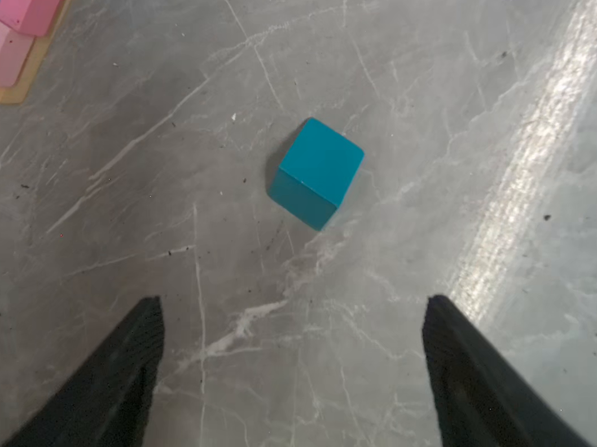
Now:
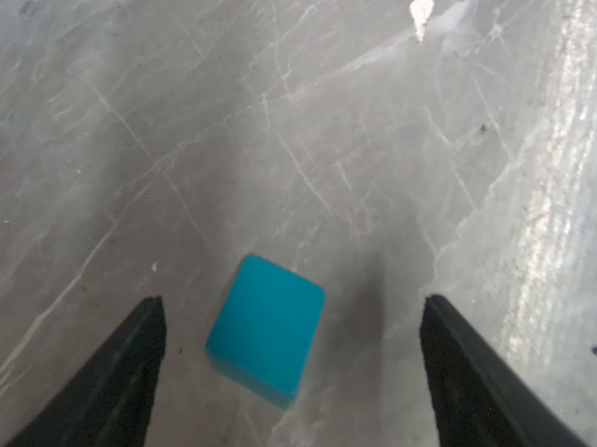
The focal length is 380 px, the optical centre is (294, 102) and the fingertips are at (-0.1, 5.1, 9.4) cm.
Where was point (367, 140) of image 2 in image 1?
[417, 48]
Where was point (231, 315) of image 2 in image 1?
[298, 151]
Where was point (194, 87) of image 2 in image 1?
out of view
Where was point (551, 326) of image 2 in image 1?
[520, 197]
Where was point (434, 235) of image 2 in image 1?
[452, 125]
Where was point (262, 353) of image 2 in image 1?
[319, 177]
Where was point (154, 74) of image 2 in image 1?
out of view
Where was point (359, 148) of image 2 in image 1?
[410, 53]
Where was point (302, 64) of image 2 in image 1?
out of view
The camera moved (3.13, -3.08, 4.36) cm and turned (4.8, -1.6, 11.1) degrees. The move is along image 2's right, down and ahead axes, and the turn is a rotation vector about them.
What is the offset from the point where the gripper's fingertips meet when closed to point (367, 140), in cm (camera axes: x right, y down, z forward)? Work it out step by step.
Match in image 1: (417, 48)
Lens distortion: small, but non-square pixels can throw off triangulation
Depth ≈ 12.6 cm
Right of the camera = (x − centre x) × depth / focal length = (367 − 294) × 12.6 / 380 = 2.4 cm
Down from the camera = (y − centre y) × depth / focal length = (140 − 102) × 12.6 / 380 = 1.3 cm
Offset = (right, down, depth) − fingertips = (2.4, 1.3, 12.6) − (-0.1, 5.1, 9.4) = (2.5, -3.8, 3.2) cm
Between the fingers? no
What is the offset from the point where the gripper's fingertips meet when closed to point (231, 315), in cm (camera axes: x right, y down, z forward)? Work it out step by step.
Match in image 1: (298, 151)
Lens distortion: small
Corrected for the turn = (298, 151) rotated by (-4.8, 1.6, -11.1) degrees = (321, 181)
Disparity in y = 181 − 315 = -134 px
Pixels from centre = 181 − 102 = 79 px
Depth = (focal length × move down − pixels from centre × move ahead) / disparity = (380 × (-3.08) − 79 × 4.36) / (-134) = (-1170.4 − 344.44) / (-134) = -1514.84 / (-134) = 11.3 cm
Right of the camera ≈ -1.8 cm
Down from the camera ≈ 5.9 cm
Offset = (right, down, depth) − fingertips = (-1.8, 5.9, 11.3) − (-0.1, 5.1, 9.4) = (-1.7, 0.8, 1.9) cm
Between the fingers? maybe
